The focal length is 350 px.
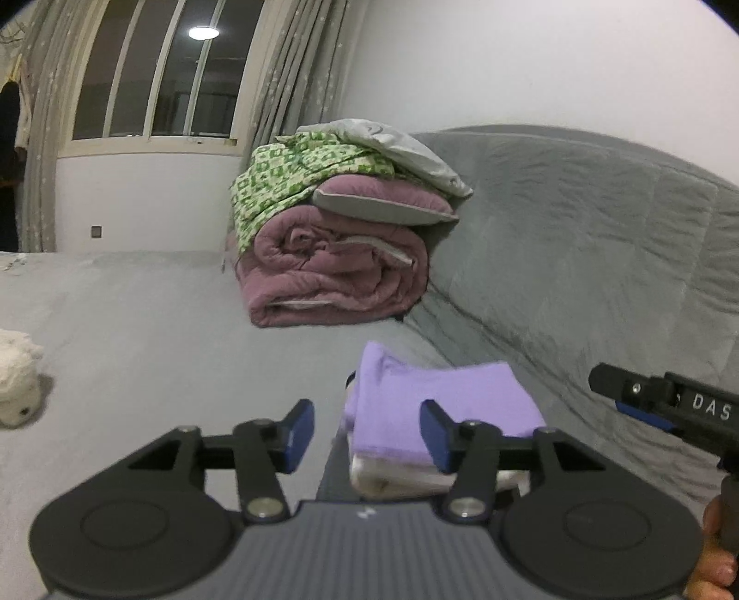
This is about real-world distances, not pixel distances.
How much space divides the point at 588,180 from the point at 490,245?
30.8 cm

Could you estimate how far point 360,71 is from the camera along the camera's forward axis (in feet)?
5.914

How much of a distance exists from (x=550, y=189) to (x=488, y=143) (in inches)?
11.71

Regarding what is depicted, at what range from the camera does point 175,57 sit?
157.5cm

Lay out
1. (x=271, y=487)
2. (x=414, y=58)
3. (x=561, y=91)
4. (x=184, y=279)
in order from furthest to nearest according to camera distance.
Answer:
(x=414, y=58) → (x=184, y=279) → (x=561, y=91) → (x=271, y=487)

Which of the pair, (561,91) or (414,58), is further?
(414,58)

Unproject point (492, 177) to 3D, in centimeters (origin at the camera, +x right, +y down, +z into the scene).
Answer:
(35.0, -41.3, 85.9)

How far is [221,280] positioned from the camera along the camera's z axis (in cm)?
105.2

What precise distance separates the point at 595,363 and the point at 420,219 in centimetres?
58.1

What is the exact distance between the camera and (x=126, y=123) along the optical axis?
165.4 cm

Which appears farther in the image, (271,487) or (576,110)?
(576,110)

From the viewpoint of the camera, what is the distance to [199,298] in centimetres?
90.3

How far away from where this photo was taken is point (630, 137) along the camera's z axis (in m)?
0.525

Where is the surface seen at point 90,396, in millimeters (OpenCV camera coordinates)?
(-487, 127, 455)

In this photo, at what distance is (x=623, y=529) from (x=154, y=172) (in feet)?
8.373

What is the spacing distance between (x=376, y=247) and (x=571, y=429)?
63.4 centimetres

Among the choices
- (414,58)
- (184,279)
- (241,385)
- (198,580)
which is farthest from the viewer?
(414,58)

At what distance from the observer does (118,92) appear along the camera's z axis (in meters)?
1.506

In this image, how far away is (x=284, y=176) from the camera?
935 mm

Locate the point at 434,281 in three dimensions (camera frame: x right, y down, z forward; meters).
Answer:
(0.190, -0.122, 0.964)

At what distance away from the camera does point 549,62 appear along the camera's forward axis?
0.685m

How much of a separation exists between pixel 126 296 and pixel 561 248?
1.123 m

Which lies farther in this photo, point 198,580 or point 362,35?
point 362,35
